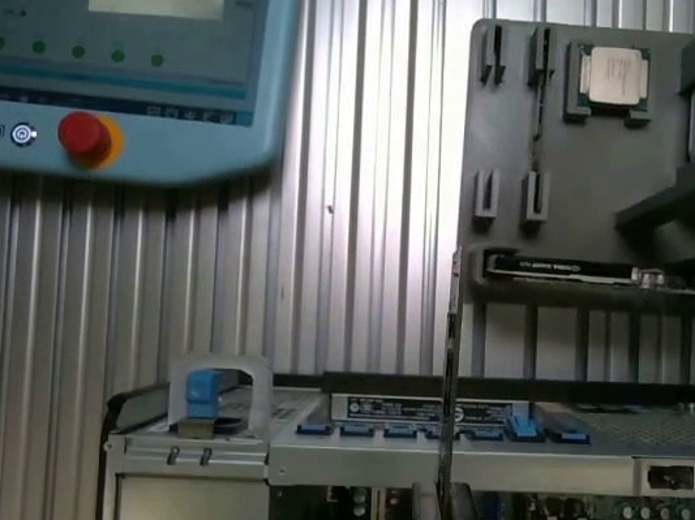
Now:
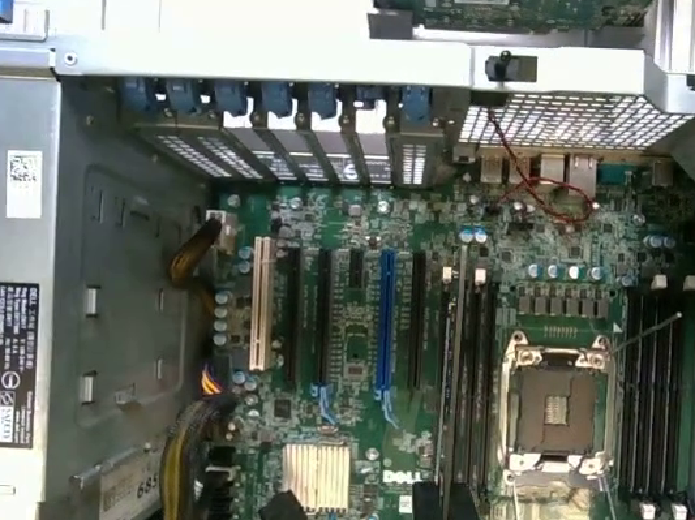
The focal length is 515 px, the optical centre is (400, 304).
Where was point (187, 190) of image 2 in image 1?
hidden
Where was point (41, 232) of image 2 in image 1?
out of view
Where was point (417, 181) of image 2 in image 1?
hidden
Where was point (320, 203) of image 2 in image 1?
hidden
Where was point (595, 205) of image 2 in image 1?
hidden
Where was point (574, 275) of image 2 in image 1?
[665, 516]
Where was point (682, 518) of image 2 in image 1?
out of view
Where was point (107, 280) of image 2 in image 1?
out of view
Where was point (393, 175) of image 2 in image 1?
hidden
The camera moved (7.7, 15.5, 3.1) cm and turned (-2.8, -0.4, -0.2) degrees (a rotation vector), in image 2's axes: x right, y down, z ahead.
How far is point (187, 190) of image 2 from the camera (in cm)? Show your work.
In image 1: hidden, so can't triangulate
Depth by eye ~ 31.4 cm
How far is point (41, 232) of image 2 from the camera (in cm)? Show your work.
In image 1: out of view, so can't triangulate
Depth by eye ~ 19.7 cm
